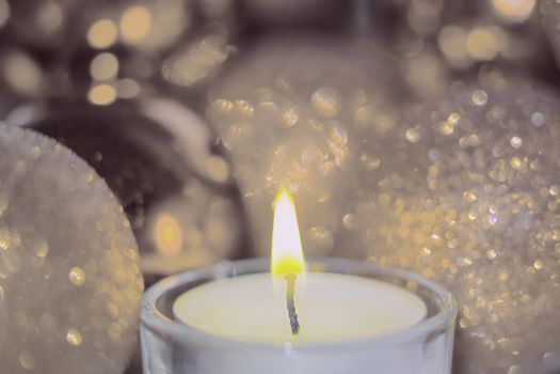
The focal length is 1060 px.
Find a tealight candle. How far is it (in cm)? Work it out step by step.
Location: (312, 299)
Edges: (181, 295), (425, 304)
Size in pixels = √((425 - 181)² + (304 - 295)²) = 244 px
True size ≈ 3.9 cm
Depth = focal length · true size / size in pixels = 1060 · 3.9 / 244 = 16.9 cm
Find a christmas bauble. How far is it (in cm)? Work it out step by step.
Location: (158, 178)
Edges: (81, 104), (239, 253)
Size in pixels = √((239 - 81)² + (253 - 104)²) = 217 px
True size ≈ 4.1 cm
Depth = focal length · true size / size in pixels = 1060 · 4.1 / 217 = 20.0 cm
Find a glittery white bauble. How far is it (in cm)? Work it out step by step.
Location: (303, 127)
Edges: (262, 253), (329, 40)
Size in pixels = √((329 - 262)² + (253 - 40)²) = 223 px
True size ≈ 4.2 cm
Depth = focal length · true size / size in pixels = 1060 · 4.2 / 223 = 20.0 cm
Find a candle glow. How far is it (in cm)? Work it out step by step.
Location: (286, 237)
Edges: (284, 189), (287, 274)
Size in pixels = √((287 - 284)² + (274 - 189)²) = 85 px
True size ≈ 1.4 cm
Depth = focal length · true size / size in pixels = 1060 · 1.4 / 85 = 17.5 cm
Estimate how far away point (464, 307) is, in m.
0.20
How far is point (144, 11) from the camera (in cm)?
19.6
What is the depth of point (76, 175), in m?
0.19
